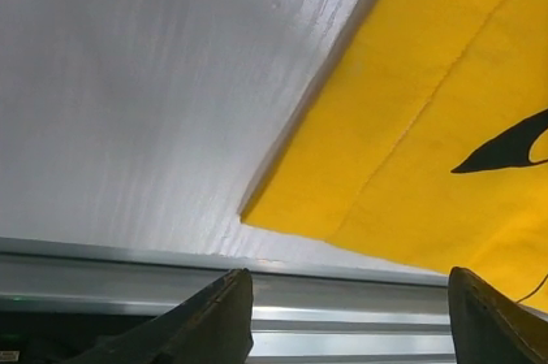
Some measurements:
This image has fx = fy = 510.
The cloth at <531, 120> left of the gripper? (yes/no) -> no
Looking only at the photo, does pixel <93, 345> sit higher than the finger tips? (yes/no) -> no
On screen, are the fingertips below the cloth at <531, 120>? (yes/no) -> yes
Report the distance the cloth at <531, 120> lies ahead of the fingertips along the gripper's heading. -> 8.1 centimetres
